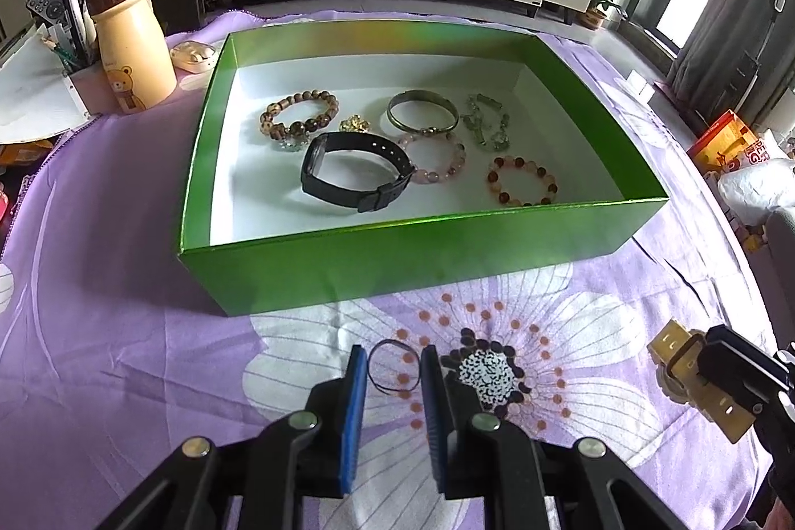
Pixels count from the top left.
How wide is the black watch, so I know how far to open the claw (meters)? Just the number.
0.066
What depth does the camera see the green box at (meters)? Just the number.
0.154
Tell me the distance from the camera to the black watch. I need it in meters. Just the number.
0.215
